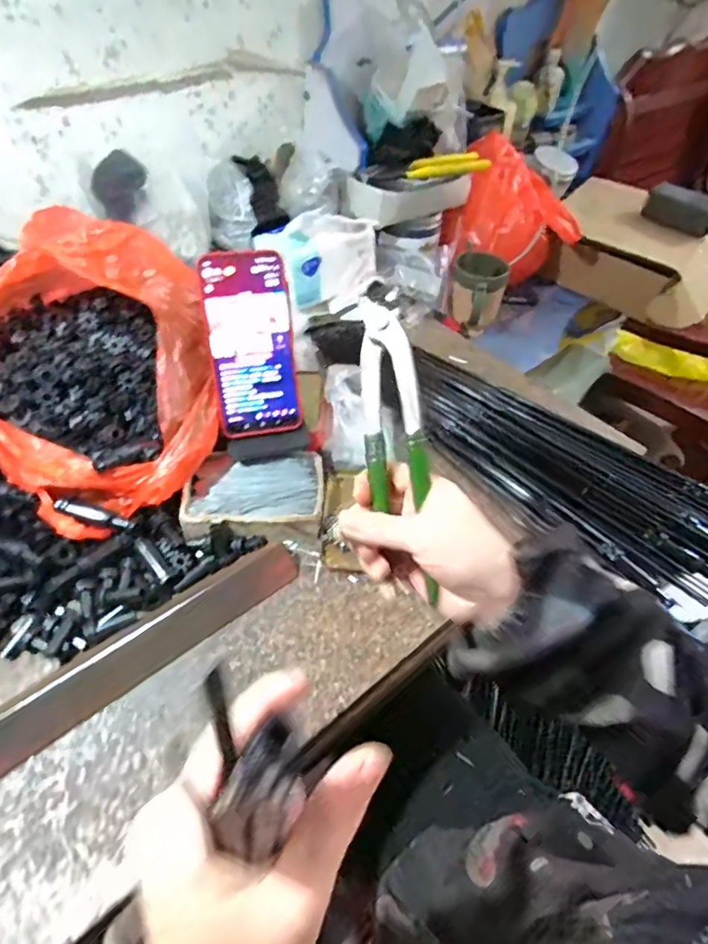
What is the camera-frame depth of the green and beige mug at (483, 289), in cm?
82.0
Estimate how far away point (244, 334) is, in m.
0.488
